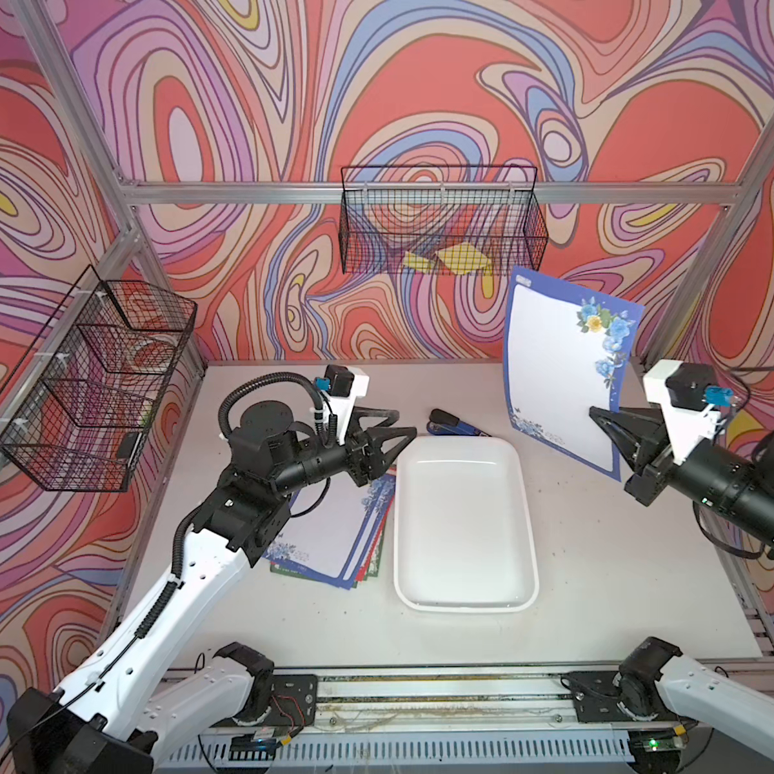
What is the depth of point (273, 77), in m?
0.789
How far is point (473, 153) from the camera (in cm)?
89.0
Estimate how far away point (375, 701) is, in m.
0.762
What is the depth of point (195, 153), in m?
0.872
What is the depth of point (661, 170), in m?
0.914
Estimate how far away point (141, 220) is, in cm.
95.9
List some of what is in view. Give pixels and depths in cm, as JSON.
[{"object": "yellow sticky note large", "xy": [462, 258], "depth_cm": 92.5}, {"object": "yellow sticky note small", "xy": [423, 266], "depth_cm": 85.1}]
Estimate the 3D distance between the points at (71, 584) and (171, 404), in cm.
46.7
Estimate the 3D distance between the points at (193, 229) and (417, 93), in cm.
52.1
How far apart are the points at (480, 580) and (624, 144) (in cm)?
84.4
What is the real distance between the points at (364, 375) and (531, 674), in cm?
59.2
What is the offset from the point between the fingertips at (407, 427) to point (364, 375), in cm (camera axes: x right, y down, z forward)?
-5.3, -6.7, -7.9
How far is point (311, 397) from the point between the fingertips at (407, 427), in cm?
15.9
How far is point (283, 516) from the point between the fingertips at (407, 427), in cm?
20.3
